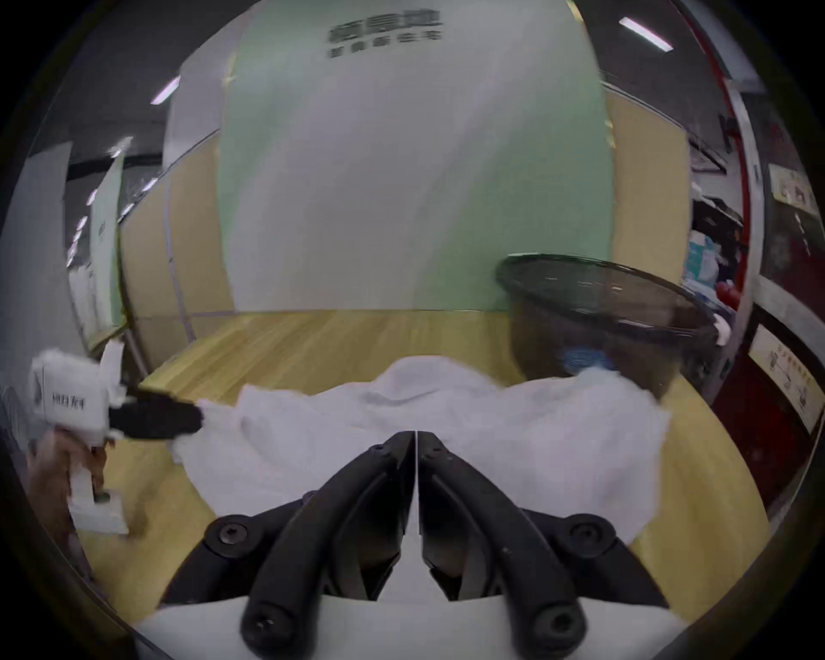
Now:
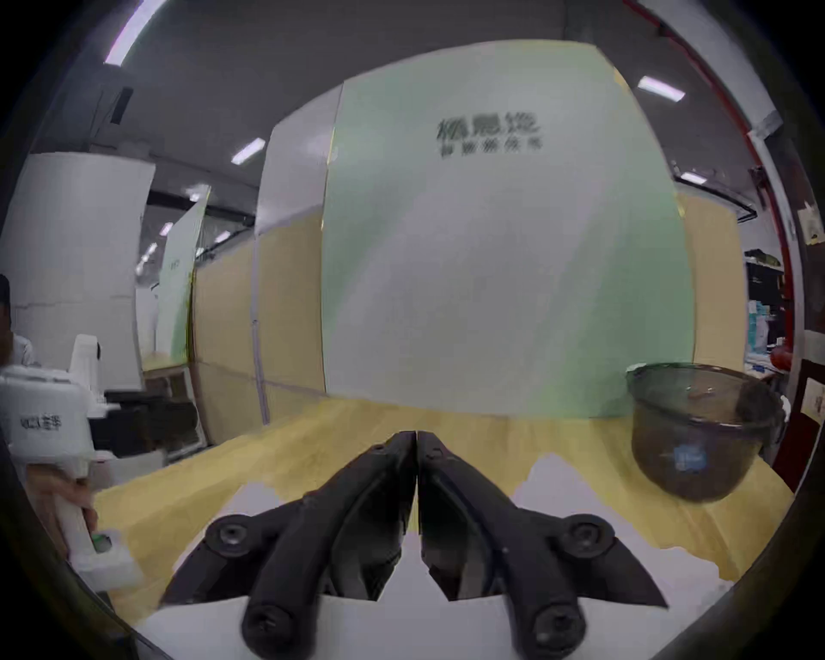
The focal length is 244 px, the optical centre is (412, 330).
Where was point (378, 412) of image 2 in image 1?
[276, 318]
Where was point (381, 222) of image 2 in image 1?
[267, 133]
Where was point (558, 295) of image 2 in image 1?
[444, 183]
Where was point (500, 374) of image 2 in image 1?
[386, 269]
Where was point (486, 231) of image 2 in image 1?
[366, 125]
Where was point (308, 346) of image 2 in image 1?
[216, 267]
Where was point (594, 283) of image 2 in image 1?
[488, 171]
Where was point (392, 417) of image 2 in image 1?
[285, 321]
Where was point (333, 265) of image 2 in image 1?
[227, 184]
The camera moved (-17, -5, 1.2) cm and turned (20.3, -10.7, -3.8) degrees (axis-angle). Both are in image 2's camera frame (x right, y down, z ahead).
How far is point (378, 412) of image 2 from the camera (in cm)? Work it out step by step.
In image 1: (276, 318)
Lens distortion: too large to triangulate
Estimated depth ~ 63.0 cm
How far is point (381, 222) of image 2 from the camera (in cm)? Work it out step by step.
In image 1: (267, 133)
Lens distortion: too large to triangulate
Estimated depth ~ 64.6 cm
